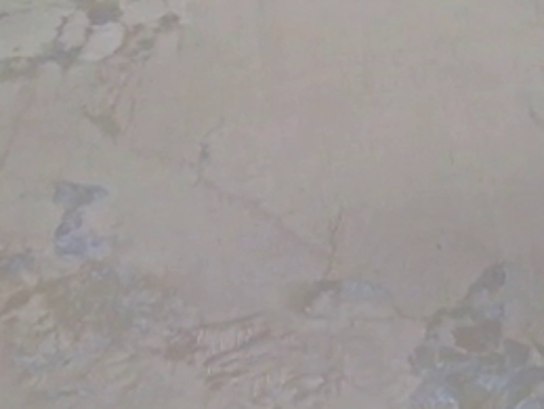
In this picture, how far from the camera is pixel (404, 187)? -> It's roughly 50.5 cm from the lens.
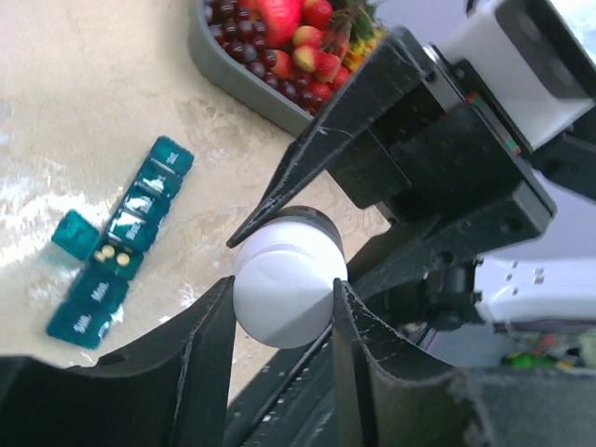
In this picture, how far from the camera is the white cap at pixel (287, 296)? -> It's roughly 13.4 cm from the lens.
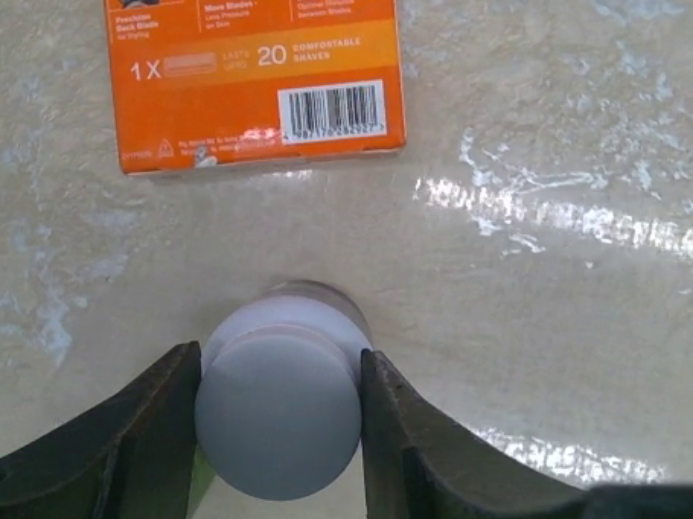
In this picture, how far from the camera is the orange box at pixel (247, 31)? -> It's roughly 19.7 cm from the lens.
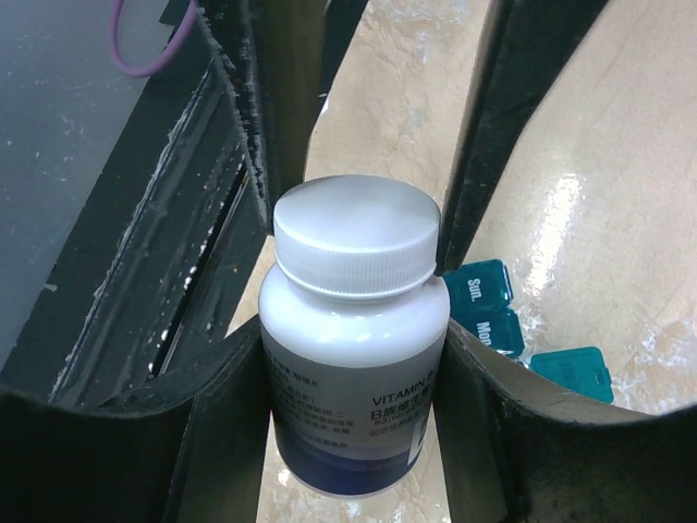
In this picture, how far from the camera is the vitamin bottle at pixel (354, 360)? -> It's roughly 9.7 cm from the lens.
